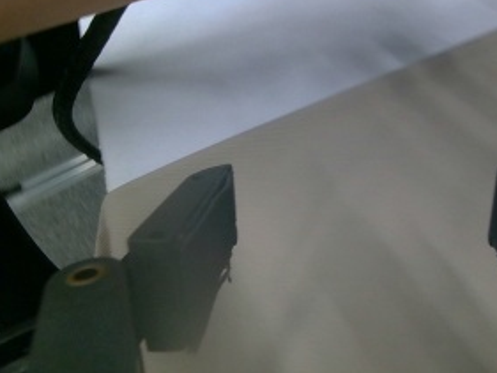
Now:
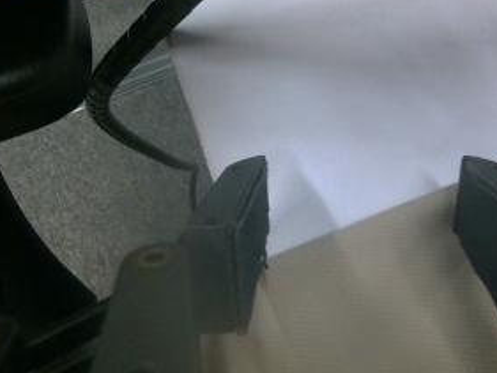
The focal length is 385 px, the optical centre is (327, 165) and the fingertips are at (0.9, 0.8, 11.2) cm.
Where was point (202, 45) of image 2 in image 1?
[115, 75]
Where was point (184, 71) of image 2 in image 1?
[97, 96]
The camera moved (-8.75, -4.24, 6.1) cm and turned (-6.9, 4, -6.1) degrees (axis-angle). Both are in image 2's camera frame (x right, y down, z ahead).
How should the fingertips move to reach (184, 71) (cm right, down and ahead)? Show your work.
In image 1: (97, 96)
Lens distortion: small
Without the rotation = (97, 96) rotated by (6.9, -4, 6.1) degrees = (62, 15)
Shift in x = 62 - 184 = -122 px
Pixels from centre = 62 - 327 = -265 px
Depth = (focal length * move right - pixels from centre * move ahead) / shift = (385 * (-8.75) - (-265) * 6.1) / (-122) = (-3368.75 - (-1616.5)) / (-122) = -1752.25 / (-122) = 14.4 cm
Right of the camera = (x - centre x) * depth / focal length = (184 - 327) * 14.4 / 385 = -5.3 cm
Down from the camera = (y - centre y) * depth / focal length = (71 - 165) * 14.4 / 385 = -3.5 cm
From the fingertips = (right, down, depth) - fingertips = (-5.3, -3.5, 14.4) - (0.9, 0.8, 11.2) = (-6.2, -4.3, 3.2) cm
If I closed now, would that point be between the fingertips? no
